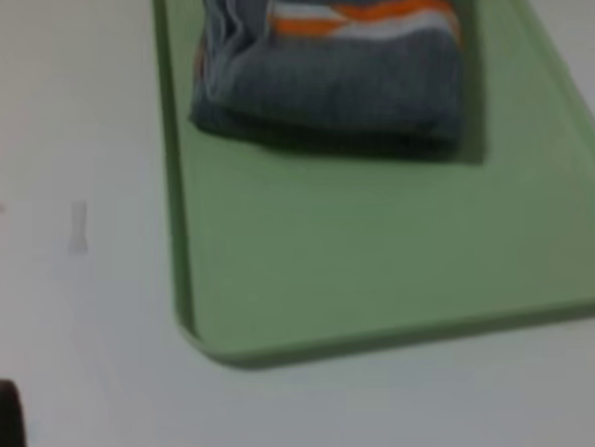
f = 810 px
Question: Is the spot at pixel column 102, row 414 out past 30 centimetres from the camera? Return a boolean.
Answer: true

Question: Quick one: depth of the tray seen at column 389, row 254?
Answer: approximately 45.6 centimetres

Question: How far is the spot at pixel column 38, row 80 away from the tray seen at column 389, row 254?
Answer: approximately 27.0 centimetres

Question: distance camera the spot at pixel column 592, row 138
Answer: approximately 50.3 centimetres

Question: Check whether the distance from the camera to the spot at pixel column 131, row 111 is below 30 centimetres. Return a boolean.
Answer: false

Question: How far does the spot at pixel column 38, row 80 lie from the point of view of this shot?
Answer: approximately 55.3 centimetres

